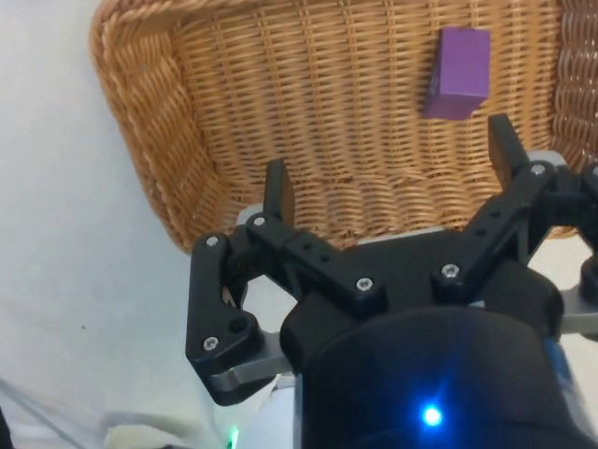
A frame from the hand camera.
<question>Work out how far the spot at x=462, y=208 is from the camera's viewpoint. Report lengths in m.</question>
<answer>0.404 metres, roughly.</answer>
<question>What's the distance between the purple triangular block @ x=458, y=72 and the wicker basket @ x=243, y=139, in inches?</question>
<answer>5.9 inches or so.</answer>
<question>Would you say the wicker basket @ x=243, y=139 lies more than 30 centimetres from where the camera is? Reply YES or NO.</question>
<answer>YES</answer>
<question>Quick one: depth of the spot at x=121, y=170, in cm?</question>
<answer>It's about 43.6 centimetres away.</answer>
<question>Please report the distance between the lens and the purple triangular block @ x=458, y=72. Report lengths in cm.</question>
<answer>It's roughly 34.1 centimetres from the lens.</answer>
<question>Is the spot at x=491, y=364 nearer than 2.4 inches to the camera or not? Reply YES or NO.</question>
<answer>NO</answer>
